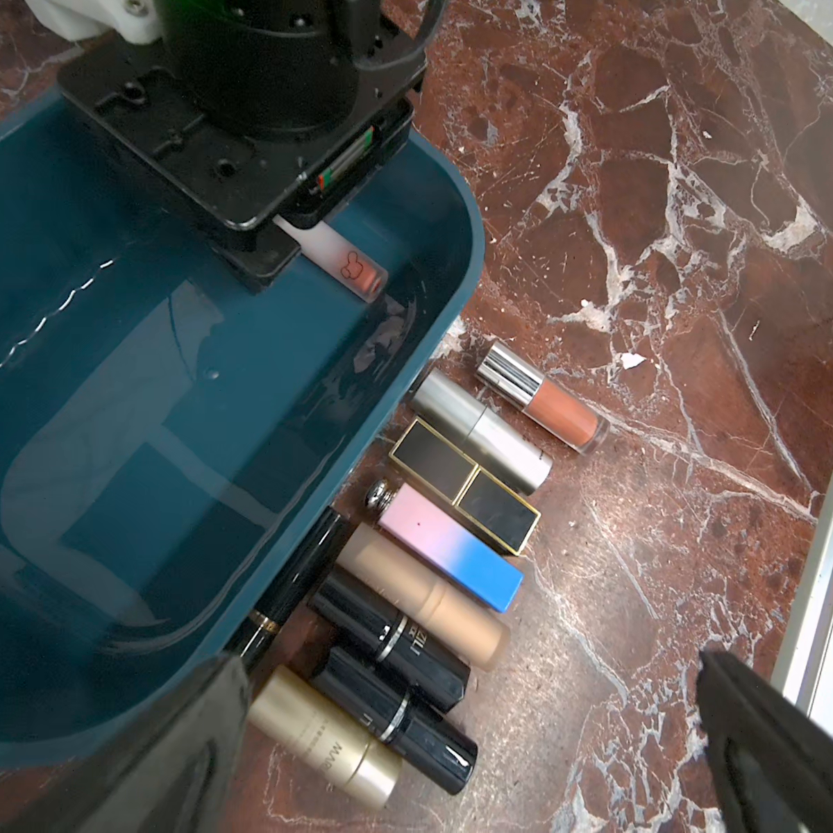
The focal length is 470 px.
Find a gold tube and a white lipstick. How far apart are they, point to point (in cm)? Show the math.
Gold tube: pixel (330, 750), depth ≈ 18.2 cm
White lipstick: pixel (343, 261), depth ≈ 24.1 cm
Difference across the image ≈ 19.7 cm
Depth difference = 24.1 - 18.2 = 5.9 cm
Straight-line distance = √(difference across the image² + depth difference²) = √(19.7² + 5.9²) = 20.6 cm
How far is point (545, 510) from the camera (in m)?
0.250
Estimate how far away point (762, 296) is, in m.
0.328
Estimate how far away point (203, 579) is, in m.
0.199
